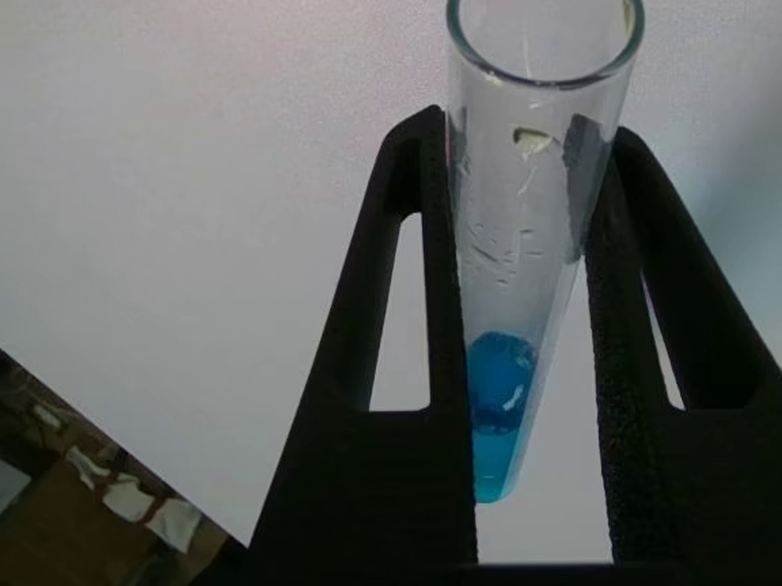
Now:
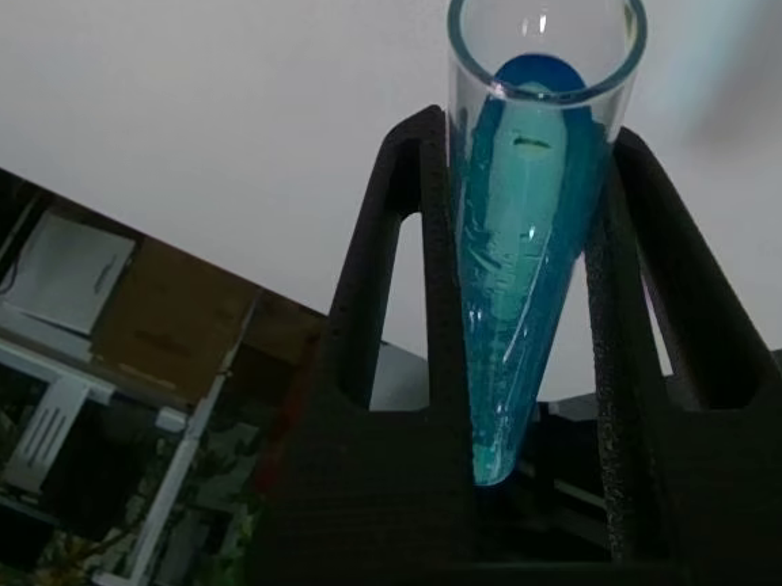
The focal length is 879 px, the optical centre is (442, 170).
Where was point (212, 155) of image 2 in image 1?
[156, 307]
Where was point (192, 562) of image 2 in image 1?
out of view
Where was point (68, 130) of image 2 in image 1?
[21, 262]
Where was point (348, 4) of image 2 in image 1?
[326, 153]
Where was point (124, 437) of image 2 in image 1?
out of view
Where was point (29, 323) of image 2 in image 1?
out of view
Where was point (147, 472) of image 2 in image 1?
out of view
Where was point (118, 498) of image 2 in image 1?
out of view
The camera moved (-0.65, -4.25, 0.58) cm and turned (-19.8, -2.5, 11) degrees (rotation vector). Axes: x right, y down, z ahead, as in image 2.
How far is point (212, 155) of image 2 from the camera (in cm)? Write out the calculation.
Same point in image 1: (156, 307)
Lens distortion: small
With the camera's turn undone = (156, 307) rotated by (19.8, 2.5, -11) degrees = (201, 50)
Disparity in y = 50 - 155 = -105 px
Pixels from centre = 50 - 170 = -120 px
Depth = (focal length * move down - pixels from centre * move ahead) / disparity = (879 * (-4.25) - (-120) * 0.58) / (-105) = (-3735.75 - (-69.6)) / (-105) = -3666.15 / (-105) = 34.9 cm
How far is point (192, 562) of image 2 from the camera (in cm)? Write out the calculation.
Same point in image 1: out of view, so can't triangulate
Depth by eye ~ 278.0 cm
